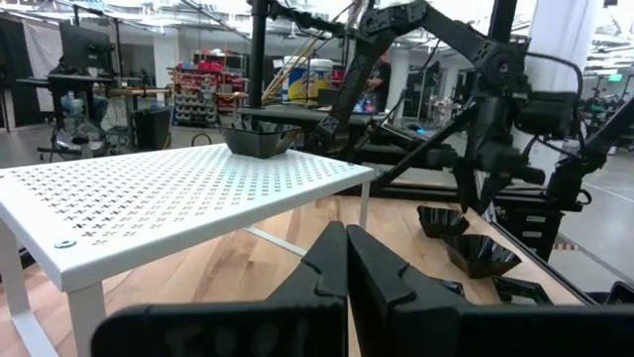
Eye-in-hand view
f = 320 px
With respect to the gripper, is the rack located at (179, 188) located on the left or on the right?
Left.
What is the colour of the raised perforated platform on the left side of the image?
The raised perforated platform is white.
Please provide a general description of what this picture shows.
The picture shows a workshop or laboratory with a wooden work surface, a raised perforated platform, several dark open vessels, and black robotic arms.
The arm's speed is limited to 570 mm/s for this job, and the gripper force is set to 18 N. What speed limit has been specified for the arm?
The arm's speed limit is 570 mm/s.
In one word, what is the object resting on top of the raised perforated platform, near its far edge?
Container.
